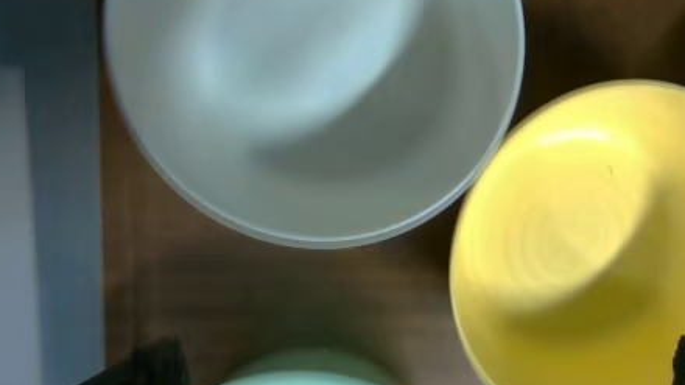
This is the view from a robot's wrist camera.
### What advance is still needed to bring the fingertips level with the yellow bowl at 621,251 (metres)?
roughly 0.112 metres

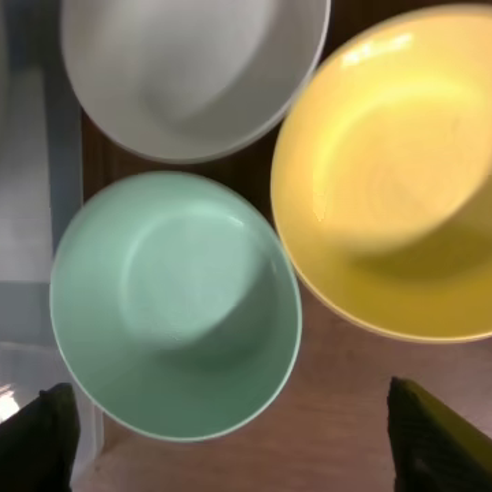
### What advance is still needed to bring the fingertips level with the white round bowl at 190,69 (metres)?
roughly 0.179 metres

